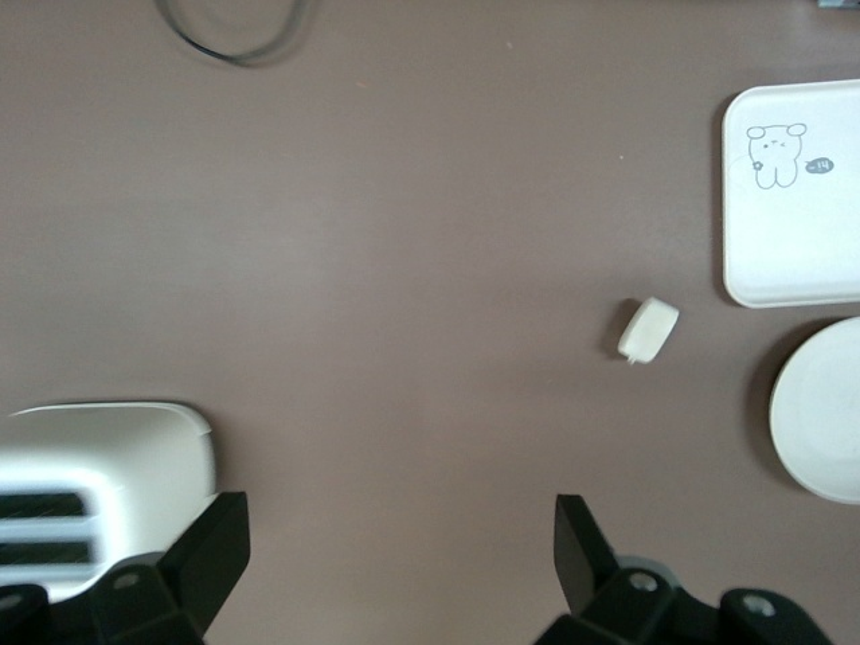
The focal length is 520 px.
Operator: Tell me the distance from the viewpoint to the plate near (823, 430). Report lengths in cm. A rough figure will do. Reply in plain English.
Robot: Relative to the camera, the plate near (823, 430) sits at a depth of 56 centimetres.
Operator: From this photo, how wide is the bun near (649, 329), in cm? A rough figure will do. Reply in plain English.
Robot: To grasp the bun near (649, 329), the gripper must open about 4 centimetres.
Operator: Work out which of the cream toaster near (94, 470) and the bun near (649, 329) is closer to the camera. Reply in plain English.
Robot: Between the bun near (649, 329) and the cream toaster near (94, 470), the nearer to the camera turns out to be the cream toaster.
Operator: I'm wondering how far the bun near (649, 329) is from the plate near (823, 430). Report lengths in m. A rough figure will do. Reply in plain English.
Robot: The distance separating the plate near (823, 430) and the bun near (649, 329) is roughly 0.24 metres.
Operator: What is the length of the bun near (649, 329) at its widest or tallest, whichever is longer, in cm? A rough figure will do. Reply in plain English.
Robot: In the real world, the longest dimension of the bun near (649, 329) is about 7 centimetres.
